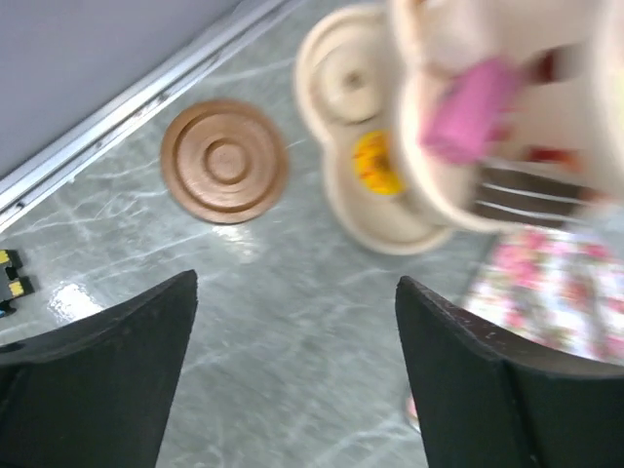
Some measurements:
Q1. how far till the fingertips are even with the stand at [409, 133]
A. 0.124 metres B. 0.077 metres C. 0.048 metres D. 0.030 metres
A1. A

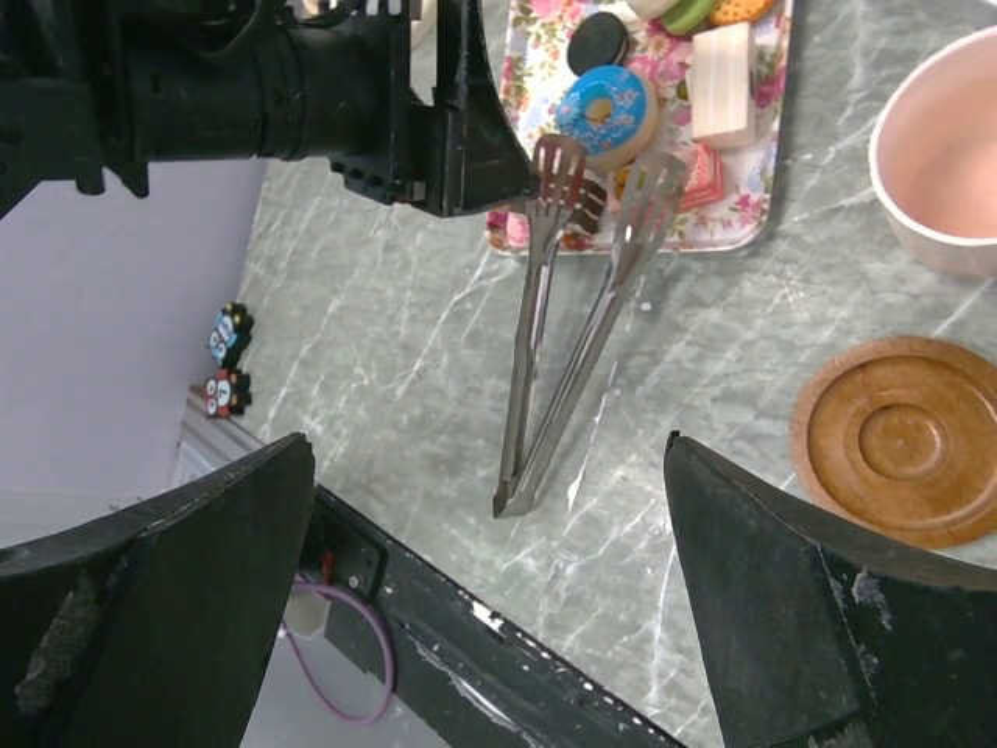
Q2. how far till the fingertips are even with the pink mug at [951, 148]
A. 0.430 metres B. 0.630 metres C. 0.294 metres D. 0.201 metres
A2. D

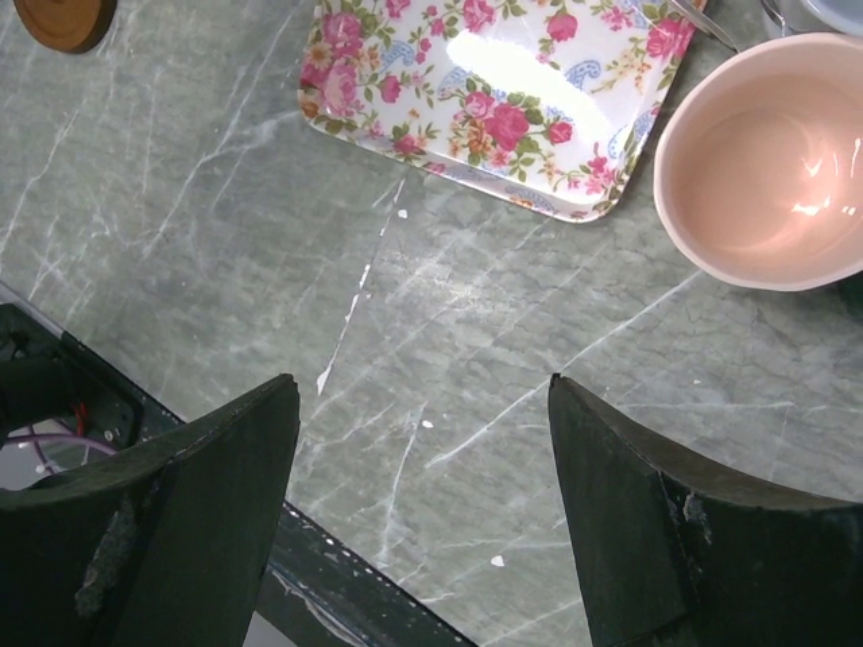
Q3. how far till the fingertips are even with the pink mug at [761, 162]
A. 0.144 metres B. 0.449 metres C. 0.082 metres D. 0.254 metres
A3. A

